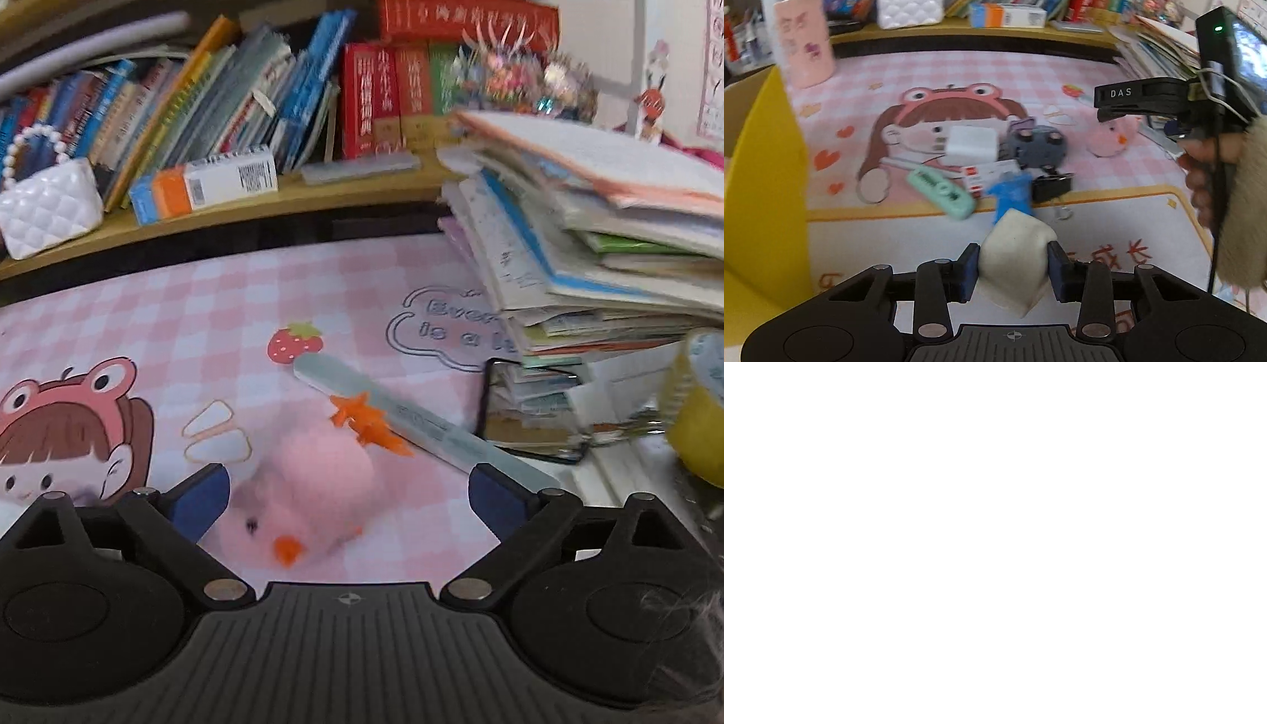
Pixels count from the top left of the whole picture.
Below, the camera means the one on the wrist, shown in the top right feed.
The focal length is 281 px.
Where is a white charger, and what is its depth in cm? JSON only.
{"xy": [971, 144], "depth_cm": 27.4}
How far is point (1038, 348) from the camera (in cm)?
5.5
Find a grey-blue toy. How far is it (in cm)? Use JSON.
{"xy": [1042, 144], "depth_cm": 27.6}
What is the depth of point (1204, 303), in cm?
6.2
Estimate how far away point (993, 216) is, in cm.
25.3
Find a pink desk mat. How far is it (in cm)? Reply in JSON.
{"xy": [940, 71], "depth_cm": 42.3}
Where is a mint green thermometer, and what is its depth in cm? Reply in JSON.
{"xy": [940, 189], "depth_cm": 24.3}
